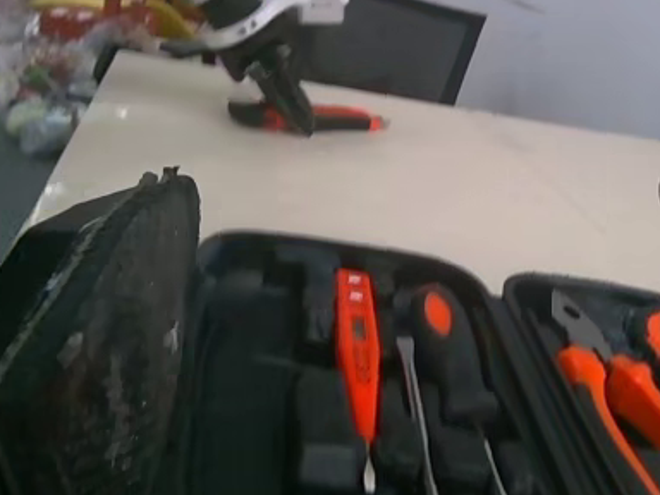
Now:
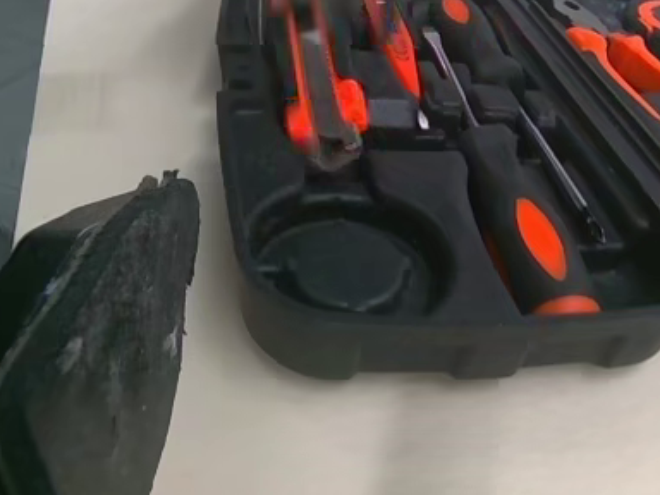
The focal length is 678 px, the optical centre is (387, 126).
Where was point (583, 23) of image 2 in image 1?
[582, 340]
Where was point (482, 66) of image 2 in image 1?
[454, 400]
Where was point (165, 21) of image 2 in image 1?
hidden
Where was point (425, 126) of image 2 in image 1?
[371, 487]
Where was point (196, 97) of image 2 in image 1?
hidden
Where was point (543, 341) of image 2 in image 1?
out of view
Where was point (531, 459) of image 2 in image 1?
out of view
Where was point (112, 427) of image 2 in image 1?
on the gripper
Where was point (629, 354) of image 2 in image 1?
out of view
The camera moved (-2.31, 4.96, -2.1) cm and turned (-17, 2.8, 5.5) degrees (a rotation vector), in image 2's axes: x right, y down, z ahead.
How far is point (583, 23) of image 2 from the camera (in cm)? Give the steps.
In image 1: (582, 340)
Lens distortion: small
Corrected for the turn = (582, 340) rotated by (17, -2.8, -5.5) degrees = (548, 114)
Parallax in y = 114 - 23 = 91 px
Pixels from centre = 114 - 126 = -12 px
Depth = (focal length × move down - pixels from centre × move ahead) / parallax = (678 × 4.96 - (-12) × (-2.1)) / 91 = (3362.88 - 25.2) / 91 = 3337.68 / 91 = 36.7 cm
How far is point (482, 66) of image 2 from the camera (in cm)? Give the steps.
In image 1: (454, 400)
Lens distortion: small
Corrected for the turn = (454, 400) rotated by (17, -2.8, -5.5) degrees = (432, 180)
Parallax in y = 180 - 66 = 114 px
Pixels from centre = 180 - 126 = 54 px
Depth = (focal length × move down - pixels from centre × move ahead) / parallax = (678 × 4.96 - 54 × (-2.1)) / 114 = (3362.88 - (-113.4)) / 114 = 3476.28 / 114 = 30.5 cm
